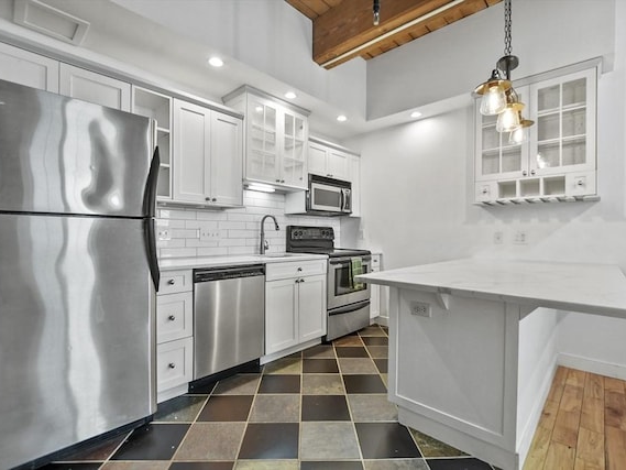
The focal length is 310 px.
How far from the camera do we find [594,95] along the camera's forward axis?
7.60ft

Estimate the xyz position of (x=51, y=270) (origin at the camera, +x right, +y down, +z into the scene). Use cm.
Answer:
(-119, 16, 146)

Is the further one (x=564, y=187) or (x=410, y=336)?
(x=564, y=187)

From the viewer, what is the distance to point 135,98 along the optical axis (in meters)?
2.31

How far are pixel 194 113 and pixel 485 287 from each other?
7.80ft

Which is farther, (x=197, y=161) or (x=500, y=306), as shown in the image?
(x=197, y=161)

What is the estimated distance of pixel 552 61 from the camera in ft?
8.31

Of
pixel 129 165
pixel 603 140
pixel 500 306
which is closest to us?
pixel 500 306

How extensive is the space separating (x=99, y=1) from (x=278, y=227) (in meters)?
2.27

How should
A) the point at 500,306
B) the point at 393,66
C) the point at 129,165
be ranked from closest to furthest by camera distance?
the point at 500,306
the point at 129,165
the point at 393,66

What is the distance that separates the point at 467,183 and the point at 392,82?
1.39 meters

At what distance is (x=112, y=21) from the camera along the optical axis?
2.01 meters

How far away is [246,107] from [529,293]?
2.56 metres

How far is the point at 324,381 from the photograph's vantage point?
237 centimetres

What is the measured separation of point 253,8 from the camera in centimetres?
251

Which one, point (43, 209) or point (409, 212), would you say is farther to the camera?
point (409, 212)

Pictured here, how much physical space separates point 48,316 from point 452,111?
11.9 feet

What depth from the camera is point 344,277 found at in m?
3.34

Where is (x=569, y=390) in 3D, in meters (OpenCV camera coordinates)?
(1.84, 1.11, 2.22)

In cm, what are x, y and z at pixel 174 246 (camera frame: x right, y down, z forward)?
(-116, 9, 267)

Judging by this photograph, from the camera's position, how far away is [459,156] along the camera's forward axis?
3201mm

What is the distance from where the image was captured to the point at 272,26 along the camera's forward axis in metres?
2.66

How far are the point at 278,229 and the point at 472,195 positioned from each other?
80.2 inches
